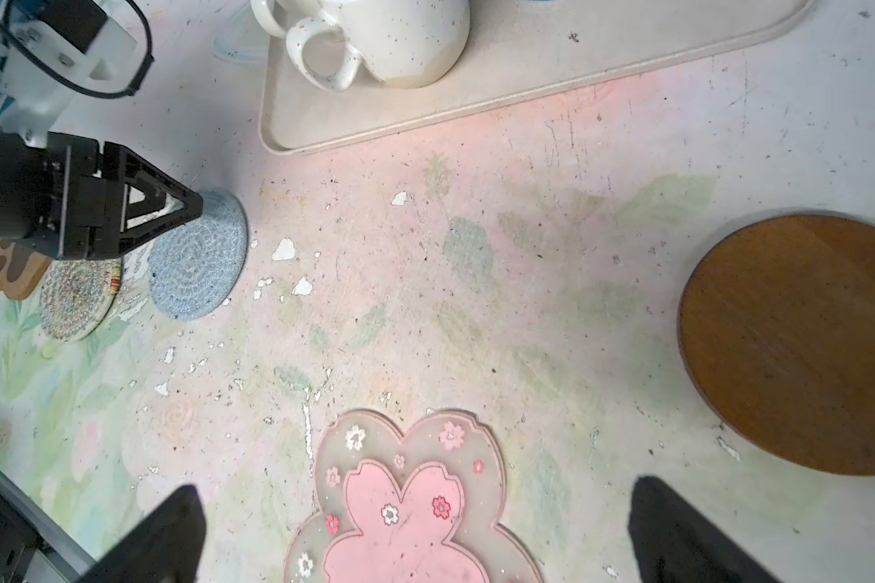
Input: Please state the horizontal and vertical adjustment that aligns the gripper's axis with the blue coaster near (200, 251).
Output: 172 millimeters to the left and 83 millimeters down.
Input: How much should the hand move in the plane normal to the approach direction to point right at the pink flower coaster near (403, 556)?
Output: 3 millimeters to the left and 171 millimeters down.
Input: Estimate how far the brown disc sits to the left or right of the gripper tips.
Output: 193 millimeters to the right.
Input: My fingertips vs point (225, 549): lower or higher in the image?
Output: Higher.
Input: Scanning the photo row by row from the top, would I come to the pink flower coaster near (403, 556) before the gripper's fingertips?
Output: No.
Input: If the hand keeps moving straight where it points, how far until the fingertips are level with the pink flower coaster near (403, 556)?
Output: 90 millimeters.
